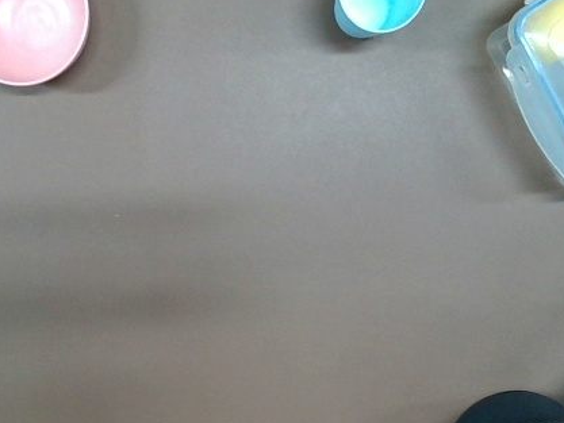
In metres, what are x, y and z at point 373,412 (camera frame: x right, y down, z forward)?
(0.108, 0.238, 0.610)

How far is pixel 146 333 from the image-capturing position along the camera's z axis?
1.903 feet

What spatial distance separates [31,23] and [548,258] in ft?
1.980

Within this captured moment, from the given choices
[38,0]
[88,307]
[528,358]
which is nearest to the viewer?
[38,0]

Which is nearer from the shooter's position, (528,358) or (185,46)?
(185,46)

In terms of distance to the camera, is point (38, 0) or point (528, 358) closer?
point (38, 0)

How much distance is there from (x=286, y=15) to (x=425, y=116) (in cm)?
17.8

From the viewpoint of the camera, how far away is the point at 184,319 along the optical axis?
580 mm

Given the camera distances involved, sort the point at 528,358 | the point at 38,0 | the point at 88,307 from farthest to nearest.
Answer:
1. the point at 528,358
2. the point at 88,307
3. the point at 38,0

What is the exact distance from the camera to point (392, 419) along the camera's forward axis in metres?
0.612

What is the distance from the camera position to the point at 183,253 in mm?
572

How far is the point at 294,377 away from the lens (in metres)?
0.597

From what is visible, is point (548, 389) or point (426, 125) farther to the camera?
point (548, 389)

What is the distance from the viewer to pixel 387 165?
1.890 feet

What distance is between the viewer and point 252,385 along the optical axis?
1.953ft

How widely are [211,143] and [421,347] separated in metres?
0.330

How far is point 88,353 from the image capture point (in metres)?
0.579

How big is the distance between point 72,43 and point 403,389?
522 mm

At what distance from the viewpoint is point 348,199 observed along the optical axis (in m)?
0.577

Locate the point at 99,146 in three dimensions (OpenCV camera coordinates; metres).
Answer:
(-0.196, -0.069, 0.553)

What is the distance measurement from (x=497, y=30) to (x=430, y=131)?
0.381ft

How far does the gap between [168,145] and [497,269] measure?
0.386m

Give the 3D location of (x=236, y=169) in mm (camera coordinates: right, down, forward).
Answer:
(-50, -44, 566)
